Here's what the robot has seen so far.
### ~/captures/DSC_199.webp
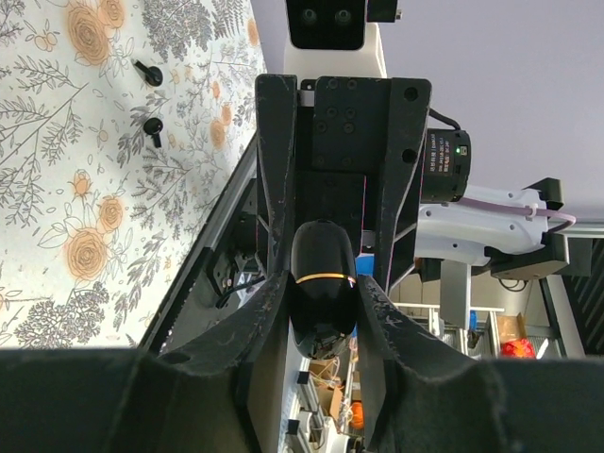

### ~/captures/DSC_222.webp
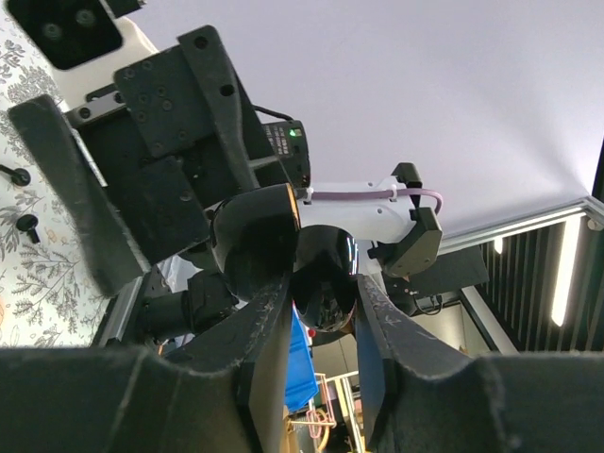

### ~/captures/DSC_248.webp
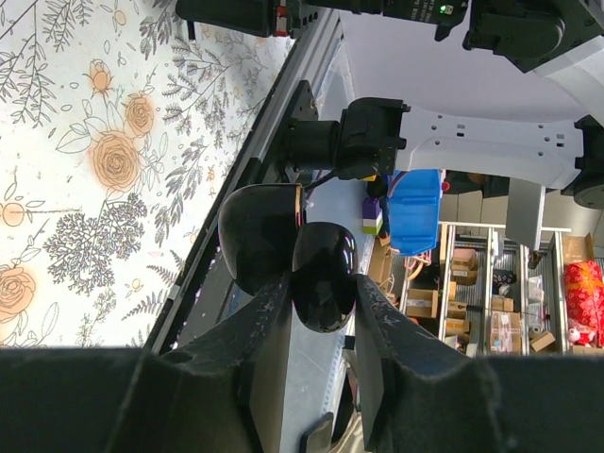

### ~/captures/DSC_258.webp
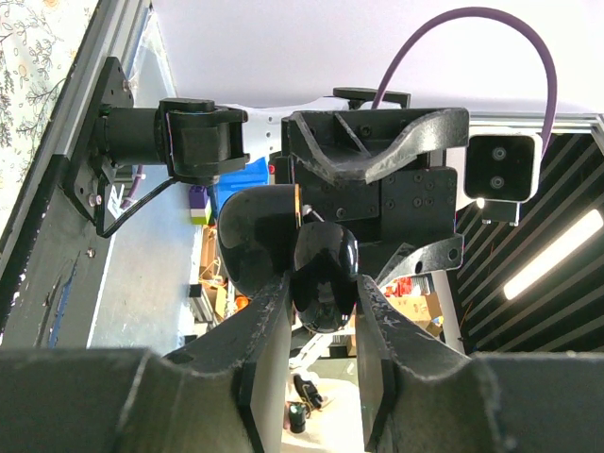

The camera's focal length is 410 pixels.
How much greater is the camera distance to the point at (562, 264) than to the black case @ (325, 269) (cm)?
About 267.9 centimeters.
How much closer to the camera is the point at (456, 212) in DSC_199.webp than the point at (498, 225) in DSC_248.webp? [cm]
346.4 centimeters.
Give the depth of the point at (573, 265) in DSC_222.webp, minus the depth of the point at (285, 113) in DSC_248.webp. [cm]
262.4 centimeters.
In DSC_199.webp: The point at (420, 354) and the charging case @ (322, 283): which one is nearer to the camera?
The point at (420, 354).
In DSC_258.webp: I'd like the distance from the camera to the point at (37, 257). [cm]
About 34.1 centimeters.
